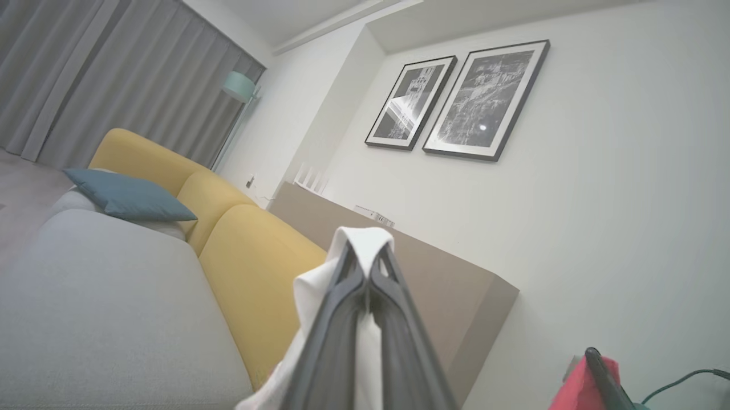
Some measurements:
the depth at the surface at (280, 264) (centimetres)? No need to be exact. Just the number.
95
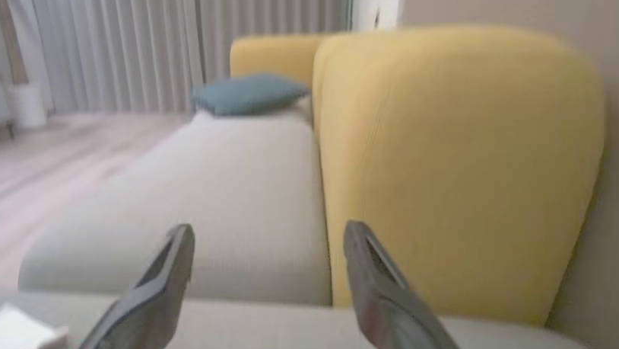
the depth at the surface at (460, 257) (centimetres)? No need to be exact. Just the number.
51
